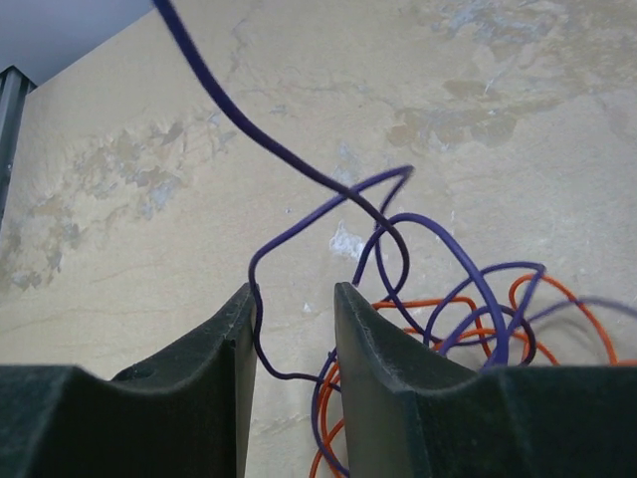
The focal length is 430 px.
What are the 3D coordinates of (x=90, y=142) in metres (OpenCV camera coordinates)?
(-0.179, -0.075, 0.330)

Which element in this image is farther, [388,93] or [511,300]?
[388,93]

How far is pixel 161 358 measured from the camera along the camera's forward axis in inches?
3.23

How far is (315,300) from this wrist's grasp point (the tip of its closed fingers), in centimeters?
4.5

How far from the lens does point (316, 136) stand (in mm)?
239

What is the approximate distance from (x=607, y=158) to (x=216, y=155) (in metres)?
0.199

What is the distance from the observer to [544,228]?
16.9cm

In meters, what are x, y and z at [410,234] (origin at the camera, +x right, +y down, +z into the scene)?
(0.040, -0.002, 0.190)

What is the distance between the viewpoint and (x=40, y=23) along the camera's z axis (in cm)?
42.4

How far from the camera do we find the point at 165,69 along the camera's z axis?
0.337 meters

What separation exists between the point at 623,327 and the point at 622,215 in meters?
0.042

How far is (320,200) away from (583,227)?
11.2 centimetres

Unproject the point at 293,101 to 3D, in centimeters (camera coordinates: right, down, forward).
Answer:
(-1.6, -8.2, 26.0)

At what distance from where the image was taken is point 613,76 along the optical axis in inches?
7.39

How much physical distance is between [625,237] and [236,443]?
0.489 feet

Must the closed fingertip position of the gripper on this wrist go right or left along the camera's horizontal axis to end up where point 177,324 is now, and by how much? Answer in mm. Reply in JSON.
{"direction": "left", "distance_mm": 64}

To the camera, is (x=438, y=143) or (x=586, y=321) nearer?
(x=586, y=321)

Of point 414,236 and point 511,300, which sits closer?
point 511,300

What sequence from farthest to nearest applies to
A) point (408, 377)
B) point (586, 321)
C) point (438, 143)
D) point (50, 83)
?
1. point (50, 83)
2. point (438, 143)
3. point (586, 321)
4. point (408, 377)

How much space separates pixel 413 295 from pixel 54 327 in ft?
0.696

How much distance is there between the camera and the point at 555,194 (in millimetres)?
174

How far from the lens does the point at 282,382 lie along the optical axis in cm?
18.0

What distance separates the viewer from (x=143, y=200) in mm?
272

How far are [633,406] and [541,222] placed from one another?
153mm

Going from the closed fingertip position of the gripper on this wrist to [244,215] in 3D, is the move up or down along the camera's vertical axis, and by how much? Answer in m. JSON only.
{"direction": "up", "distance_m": 0.030}

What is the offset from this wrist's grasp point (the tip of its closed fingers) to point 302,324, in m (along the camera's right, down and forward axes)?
(0.001, 0.020, 0.040)

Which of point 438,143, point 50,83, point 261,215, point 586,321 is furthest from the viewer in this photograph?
point 50,83
